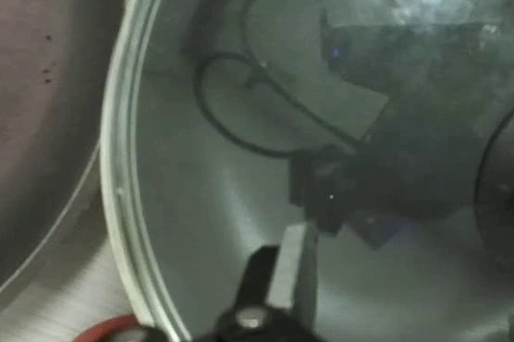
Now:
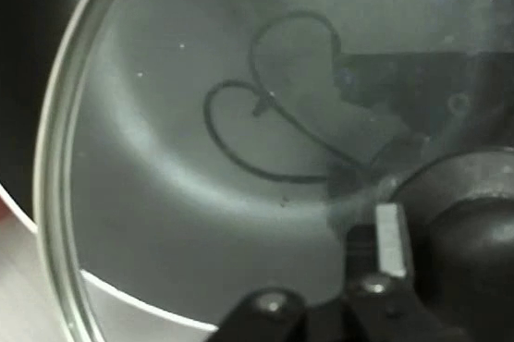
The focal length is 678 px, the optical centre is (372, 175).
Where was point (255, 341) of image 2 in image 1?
on the gripper
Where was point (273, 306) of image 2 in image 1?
on the gripper
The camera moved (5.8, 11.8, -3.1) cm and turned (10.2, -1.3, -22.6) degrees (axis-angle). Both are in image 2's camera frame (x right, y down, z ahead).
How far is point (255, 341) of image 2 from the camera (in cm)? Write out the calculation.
Match in image 1: it moves with the camera, so can't triangulate
Estimated depth ~ 10.9 cm
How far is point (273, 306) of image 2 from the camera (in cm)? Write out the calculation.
Match in image 1: it moves with the camera, so can't triangulate
Estimated depth ~ 11.7 cm
